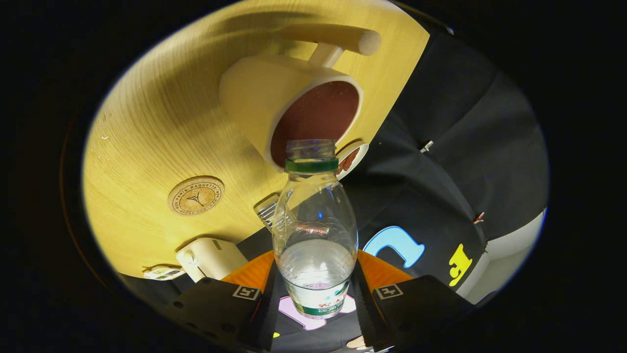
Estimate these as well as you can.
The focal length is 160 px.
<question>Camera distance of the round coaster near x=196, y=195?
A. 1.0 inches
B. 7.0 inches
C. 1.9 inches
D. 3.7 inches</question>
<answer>B</answer>
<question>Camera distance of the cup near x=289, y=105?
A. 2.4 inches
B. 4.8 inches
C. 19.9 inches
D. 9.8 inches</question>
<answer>A</answer>
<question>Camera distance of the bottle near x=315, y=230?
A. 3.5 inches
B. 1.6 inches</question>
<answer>A</answer>
